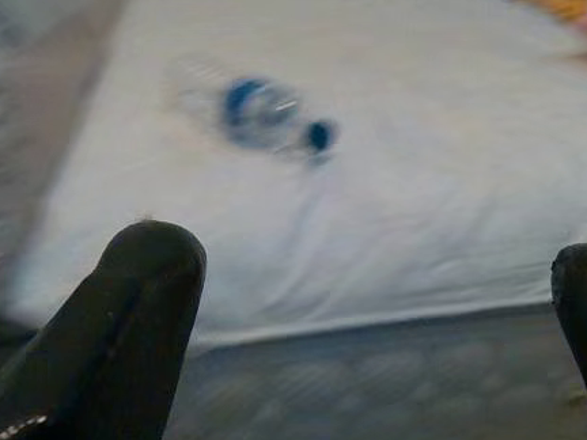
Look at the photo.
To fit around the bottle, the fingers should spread 7cm.
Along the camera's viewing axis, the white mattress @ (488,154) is 56cm out.
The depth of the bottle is 52cm.
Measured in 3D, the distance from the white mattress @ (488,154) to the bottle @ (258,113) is 23cm.
